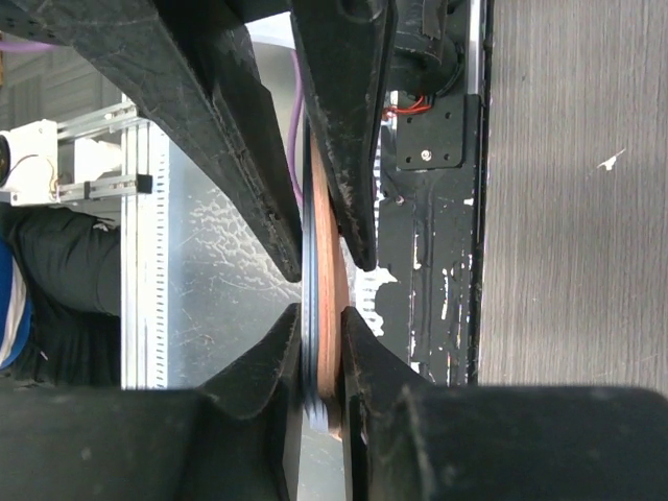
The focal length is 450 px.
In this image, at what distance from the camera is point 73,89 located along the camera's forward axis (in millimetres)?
2415

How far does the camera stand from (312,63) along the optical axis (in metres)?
0.087

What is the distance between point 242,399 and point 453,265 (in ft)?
1.296

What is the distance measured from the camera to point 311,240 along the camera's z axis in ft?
0.363

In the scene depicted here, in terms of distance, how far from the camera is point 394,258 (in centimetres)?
47.7

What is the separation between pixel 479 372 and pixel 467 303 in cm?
6.7

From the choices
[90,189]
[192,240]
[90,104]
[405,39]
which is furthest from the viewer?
[90,104]

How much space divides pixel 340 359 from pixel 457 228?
35.7 cm

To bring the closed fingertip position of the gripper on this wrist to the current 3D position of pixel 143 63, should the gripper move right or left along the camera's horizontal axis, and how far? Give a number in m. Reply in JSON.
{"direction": "left", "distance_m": 0.030}

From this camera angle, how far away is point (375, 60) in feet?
0.286

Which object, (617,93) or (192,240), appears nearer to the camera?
(617,93)

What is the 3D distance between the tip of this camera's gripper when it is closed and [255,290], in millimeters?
448

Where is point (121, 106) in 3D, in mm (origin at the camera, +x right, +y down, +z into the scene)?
(-333, -225, 703)

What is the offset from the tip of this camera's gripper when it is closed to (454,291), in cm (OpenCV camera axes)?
(12.3, 2.1, 29.4)

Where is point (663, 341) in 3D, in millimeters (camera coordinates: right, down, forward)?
(258, 72, 352)

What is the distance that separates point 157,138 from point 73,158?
0.821 ft

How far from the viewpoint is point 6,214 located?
897 millimetres

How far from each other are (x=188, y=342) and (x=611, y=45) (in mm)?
611

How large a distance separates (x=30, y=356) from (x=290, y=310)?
1045 mm

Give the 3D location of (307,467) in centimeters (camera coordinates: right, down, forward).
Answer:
(-3.2, 26.4, 54.5)

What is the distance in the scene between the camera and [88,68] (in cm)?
232.9

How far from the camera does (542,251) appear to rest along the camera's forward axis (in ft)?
1.312

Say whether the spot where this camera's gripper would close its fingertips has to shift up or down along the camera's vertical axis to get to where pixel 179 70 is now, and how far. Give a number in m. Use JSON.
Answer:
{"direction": "up", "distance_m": 0.053}

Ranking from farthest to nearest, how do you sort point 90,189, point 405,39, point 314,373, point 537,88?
point 90,189 → point 537,88 → point 405,39 → point 314,373

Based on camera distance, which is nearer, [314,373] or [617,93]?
[314,373]

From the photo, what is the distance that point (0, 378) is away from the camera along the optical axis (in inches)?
37.02

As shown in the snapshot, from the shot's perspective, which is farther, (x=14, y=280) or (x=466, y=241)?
(x=14, y=280)
